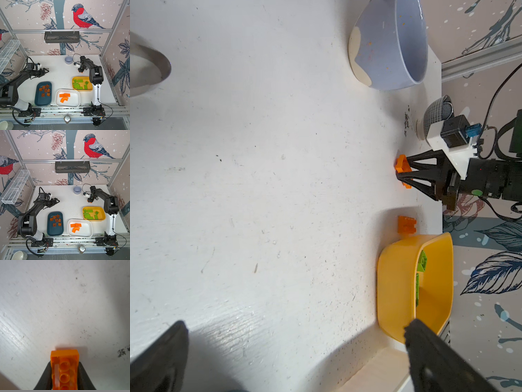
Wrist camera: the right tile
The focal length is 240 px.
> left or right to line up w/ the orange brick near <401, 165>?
Right
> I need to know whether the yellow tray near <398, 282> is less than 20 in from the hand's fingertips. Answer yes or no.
Yes
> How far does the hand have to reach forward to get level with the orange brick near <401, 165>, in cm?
35.4 cm
